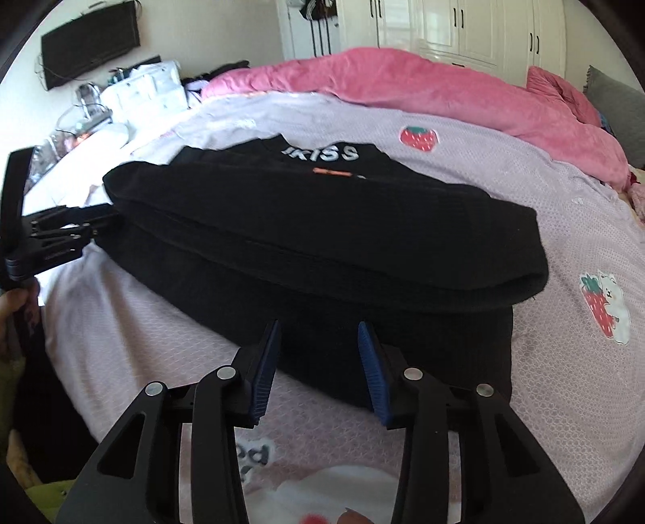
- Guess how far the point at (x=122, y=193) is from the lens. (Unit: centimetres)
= 20.1
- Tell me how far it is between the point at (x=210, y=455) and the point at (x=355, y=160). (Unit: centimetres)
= 27.8
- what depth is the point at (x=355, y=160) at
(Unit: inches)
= 10.1
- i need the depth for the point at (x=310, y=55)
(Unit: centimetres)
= 241.1
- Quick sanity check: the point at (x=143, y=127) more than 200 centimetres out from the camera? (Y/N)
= N
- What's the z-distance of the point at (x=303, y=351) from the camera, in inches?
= 4.8
